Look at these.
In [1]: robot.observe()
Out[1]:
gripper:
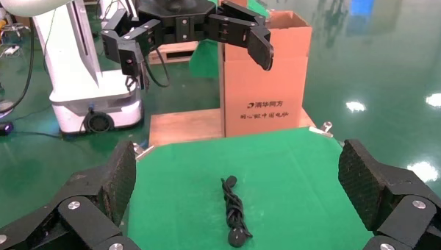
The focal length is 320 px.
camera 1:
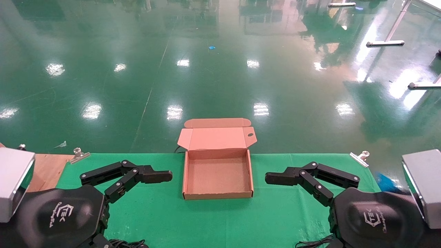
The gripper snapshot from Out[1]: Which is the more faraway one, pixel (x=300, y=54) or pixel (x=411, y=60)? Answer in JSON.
{"result": "pixel (x=411, y=60)"}

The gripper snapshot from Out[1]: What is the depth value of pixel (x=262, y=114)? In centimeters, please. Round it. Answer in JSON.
{"result_cm": 91}

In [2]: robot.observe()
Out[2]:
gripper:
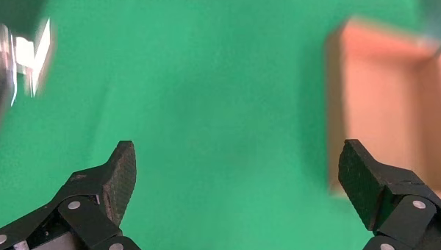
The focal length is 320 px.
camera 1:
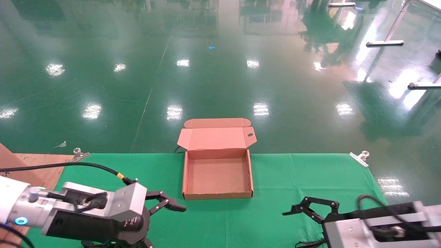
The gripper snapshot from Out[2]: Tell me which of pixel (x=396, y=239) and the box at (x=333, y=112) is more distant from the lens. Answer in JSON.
{"result": "box at (x=333, y=112)"}

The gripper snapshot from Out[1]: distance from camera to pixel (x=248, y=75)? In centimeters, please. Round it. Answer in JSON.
{"result_cm": 84}

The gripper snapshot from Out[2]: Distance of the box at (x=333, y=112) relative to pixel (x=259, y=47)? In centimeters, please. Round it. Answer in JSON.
{"result_cm": 13}

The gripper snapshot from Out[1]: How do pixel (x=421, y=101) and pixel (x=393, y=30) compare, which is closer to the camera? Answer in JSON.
{"result": "pixel (x=421, y=101)"}

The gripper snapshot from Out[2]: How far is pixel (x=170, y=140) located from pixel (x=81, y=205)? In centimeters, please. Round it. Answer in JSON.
{"result_cm": 26}

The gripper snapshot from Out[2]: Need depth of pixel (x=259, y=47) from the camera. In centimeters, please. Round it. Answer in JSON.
{"result_cm": 43}

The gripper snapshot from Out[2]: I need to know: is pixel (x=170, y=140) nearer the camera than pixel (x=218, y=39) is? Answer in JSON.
{"result": true}

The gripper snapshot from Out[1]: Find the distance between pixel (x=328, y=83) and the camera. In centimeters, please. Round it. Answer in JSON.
{"result_cm": 125}

